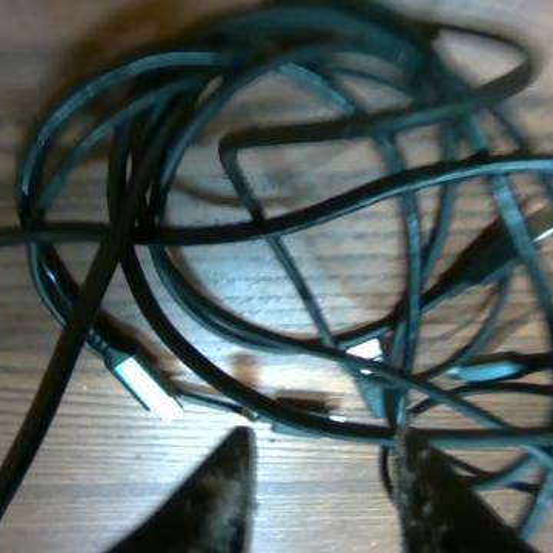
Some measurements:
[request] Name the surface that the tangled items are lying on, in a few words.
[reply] A wooden surface
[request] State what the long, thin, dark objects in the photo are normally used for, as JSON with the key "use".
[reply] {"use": "carrying power or data between electronic devices"}
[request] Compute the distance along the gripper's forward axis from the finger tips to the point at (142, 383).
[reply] Approx. 64 mm.
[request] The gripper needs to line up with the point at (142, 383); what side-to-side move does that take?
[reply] 64 mm left.
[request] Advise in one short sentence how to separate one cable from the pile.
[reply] Ease it out of the loops gently, without yanking or bending it sharply.
